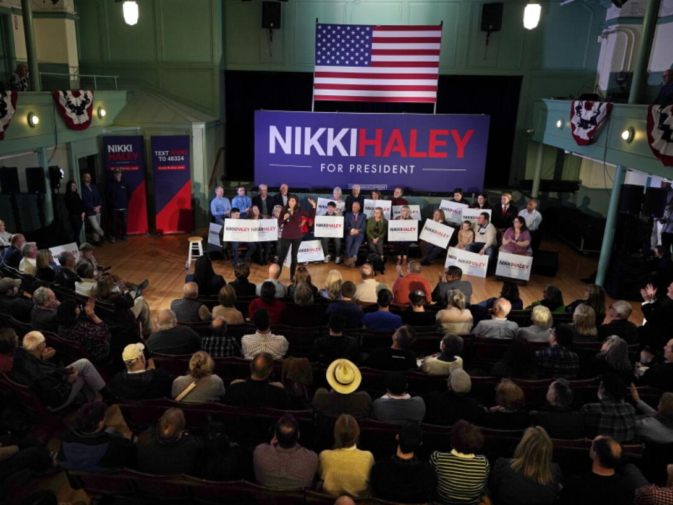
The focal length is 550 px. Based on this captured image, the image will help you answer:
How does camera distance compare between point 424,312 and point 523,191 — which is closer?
point 424,312

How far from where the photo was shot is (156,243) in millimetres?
11635

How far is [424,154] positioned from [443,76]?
3366mm

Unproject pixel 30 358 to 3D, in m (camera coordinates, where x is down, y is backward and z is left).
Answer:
(0.90, -4.68, 2.61)

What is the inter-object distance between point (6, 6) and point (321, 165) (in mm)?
6937

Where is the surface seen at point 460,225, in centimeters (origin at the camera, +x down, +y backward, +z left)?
(-53, -1075, -240)

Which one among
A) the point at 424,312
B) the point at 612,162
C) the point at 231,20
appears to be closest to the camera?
the point at 424,312

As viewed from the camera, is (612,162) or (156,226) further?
(156,226)

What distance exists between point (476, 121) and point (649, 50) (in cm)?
353

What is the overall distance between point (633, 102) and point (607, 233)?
209 cm

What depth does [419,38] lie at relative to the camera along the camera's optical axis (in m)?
10.9

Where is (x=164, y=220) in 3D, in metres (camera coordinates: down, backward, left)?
(-0.71, -12.13, 3.80)

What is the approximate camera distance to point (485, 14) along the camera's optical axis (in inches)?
511

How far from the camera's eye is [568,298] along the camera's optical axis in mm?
9292

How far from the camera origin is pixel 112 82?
13401 mm

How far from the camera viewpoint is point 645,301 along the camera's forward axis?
7.28m

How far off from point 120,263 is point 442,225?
19.7 feet

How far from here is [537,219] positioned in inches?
400

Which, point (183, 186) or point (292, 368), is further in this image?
point (183, 186)

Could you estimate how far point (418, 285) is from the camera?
21.9ft

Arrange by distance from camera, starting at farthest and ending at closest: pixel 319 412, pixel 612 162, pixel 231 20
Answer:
pixel 231 20 > pixel 612 162 > pixel 319 412

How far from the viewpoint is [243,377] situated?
16.1 ft

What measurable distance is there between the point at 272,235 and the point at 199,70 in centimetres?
574
